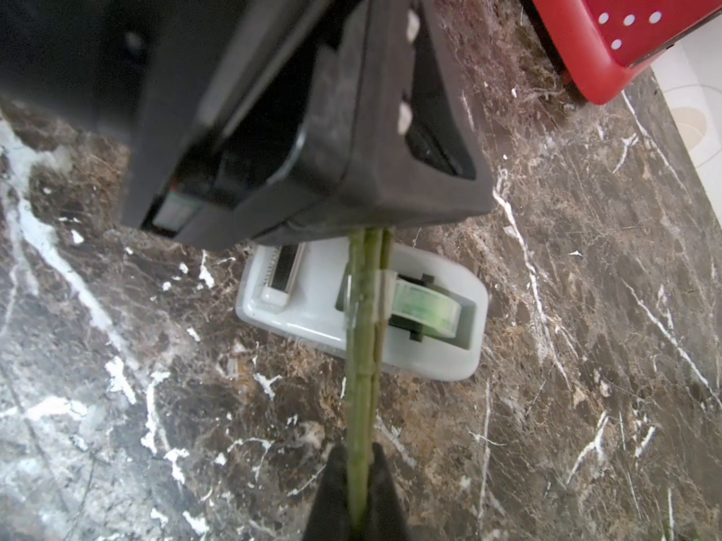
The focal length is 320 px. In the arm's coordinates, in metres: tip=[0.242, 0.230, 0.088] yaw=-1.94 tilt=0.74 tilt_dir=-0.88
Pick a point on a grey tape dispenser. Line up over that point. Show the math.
Grey tape dispenser: pixel (311, 315)
Spot straight below the gripper: (296, 410)
Error right in the picture ≈ -0.003 m
Error up in the picture ≈ 0.044 m
Picture right, in the arm's axes = (cos(yaw), sin(yaw)) = (cos(-1.94), sin(-1.94)) = (-0.361, -0.933)
Picture up, in the arm's axes = (-sin(yaw), cos(yaw)) = (0.933, -0.361)
Move = error right * picture right + error up * picture up = -0.003 * (-0.361, -0.933) + 0.044 * (0.933, -0.361) = (0.042, -0.013) m
New position = tip + move = (0.242, 0.230) + (0.042, -0.013) = (0.284, 0.217) m
Length of the move = sqrt(0.042^2 + (-0.013)^2) = 0.044 m
Lined up already (within 0.02 m)? 0.044 >= 0.02, so no
